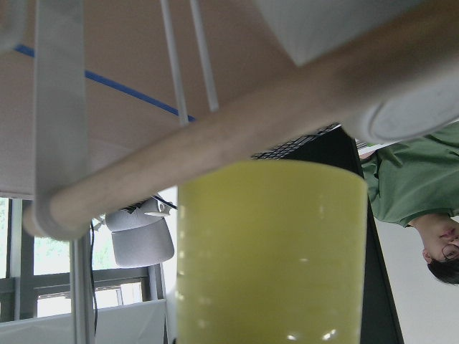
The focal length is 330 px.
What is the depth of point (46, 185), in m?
0.110
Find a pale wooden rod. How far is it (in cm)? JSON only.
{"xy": [404, 55], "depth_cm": 5.5}
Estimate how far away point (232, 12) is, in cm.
26.6
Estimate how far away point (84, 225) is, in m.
0.109
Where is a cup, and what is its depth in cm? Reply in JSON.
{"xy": [273, 229], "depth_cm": 9.7}
